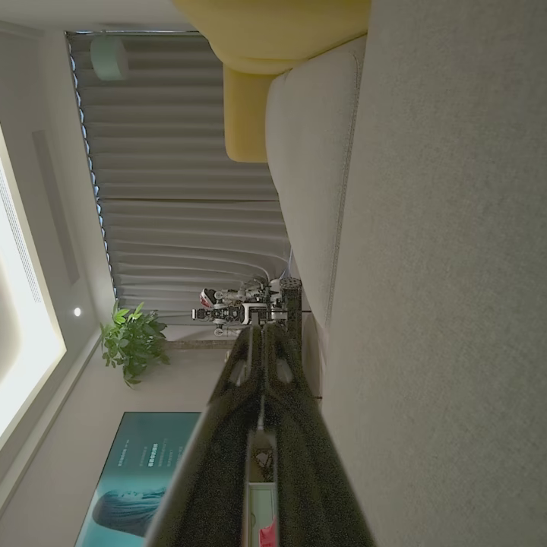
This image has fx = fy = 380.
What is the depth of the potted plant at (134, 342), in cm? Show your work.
True span ≈ 77.0 cm
Edges: (132, 309), (137, 383)
Span in the image = sqrt((137 - 132)^2 + (383 - 309)^2) = 74 px
Depth = focal length * true span / span in the image = 380 * 77.0 / 74 = 395.4 cm
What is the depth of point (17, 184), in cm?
310.4
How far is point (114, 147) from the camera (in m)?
3.675
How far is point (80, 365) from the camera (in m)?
3.944
